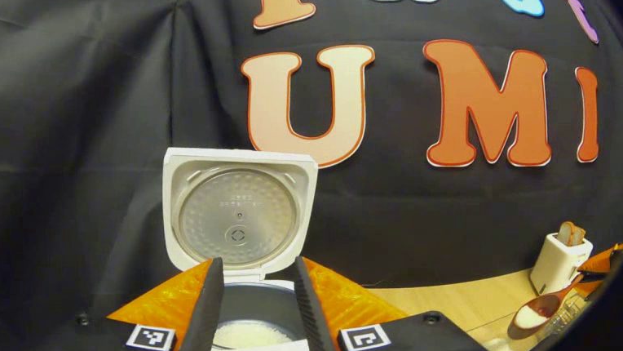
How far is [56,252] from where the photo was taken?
1.220 ft

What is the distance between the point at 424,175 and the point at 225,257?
45.9 centimetres

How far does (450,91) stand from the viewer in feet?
1.638

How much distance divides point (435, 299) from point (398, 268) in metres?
0.174

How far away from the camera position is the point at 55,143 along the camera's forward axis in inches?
14.70

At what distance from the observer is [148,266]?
609 millimetres

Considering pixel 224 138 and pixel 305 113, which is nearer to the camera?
pixel 305 113

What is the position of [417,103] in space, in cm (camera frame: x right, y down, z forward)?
(24.6, -17.2, 53.2)

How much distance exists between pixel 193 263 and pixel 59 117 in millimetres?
494

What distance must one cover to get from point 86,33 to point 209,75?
436 millimetres

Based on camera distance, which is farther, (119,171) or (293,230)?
(119,171)

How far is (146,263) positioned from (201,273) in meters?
0.669

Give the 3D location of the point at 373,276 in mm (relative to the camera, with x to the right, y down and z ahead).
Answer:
(188, 326, 687)

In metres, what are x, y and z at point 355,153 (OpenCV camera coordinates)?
(0.102, -0.054, 0.588)

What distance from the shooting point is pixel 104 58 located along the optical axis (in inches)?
18.67

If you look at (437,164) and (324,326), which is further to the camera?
(437,164)

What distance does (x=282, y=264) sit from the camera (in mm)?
478

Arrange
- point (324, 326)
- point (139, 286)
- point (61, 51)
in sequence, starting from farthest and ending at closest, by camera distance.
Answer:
point (139, 286), point (61, 51), point (324, 326)

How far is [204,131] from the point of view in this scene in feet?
2.403

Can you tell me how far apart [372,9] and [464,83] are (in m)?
0.308

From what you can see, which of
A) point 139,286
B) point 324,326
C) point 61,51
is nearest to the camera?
point 324,326

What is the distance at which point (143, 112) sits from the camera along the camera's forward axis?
62.6 centimetres

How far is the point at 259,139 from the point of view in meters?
0.656
